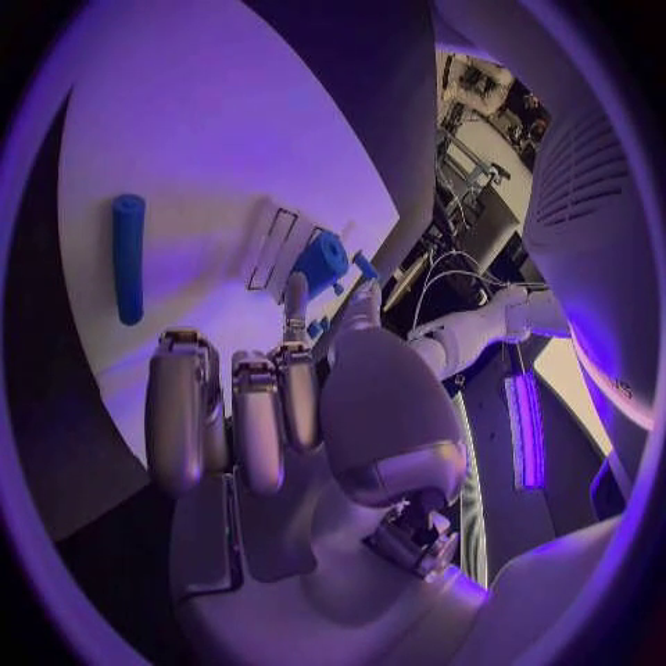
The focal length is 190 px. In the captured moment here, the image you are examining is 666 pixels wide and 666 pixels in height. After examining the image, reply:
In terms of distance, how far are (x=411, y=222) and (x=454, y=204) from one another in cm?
111.3

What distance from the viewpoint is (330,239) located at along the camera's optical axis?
0.458ft

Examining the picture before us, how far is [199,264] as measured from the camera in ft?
0.311

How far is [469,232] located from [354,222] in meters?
1.398

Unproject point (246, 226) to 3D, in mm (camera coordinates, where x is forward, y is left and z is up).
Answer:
(106, 53, 55)

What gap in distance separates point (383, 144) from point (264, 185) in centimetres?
12.6

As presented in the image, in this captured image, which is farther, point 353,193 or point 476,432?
point 476,432

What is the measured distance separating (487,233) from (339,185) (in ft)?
4.800

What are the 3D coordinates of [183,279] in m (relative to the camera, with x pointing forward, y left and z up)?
(0.092, 0.088, 0.026)

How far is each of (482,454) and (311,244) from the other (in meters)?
2.760

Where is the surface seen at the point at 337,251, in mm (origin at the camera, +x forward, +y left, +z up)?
(142, -7, 52)

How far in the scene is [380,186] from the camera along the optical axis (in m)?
0.189

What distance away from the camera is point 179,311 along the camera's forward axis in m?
0.102

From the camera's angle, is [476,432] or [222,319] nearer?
[222,319]

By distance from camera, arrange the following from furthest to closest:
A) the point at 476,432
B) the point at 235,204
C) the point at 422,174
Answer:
the point at 476,432, the point at 422,174, the point at 235,204

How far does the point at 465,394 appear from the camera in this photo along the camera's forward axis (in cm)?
244.3

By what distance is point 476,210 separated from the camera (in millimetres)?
1026

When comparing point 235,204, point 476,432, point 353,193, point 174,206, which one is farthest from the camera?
point 476,432

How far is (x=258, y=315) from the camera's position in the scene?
0.603 feet

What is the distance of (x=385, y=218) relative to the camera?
10.13 inches

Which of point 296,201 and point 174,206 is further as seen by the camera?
point 296,201

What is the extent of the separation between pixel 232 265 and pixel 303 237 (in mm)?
54

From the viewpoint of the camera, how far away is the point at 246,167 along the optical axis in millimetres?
79
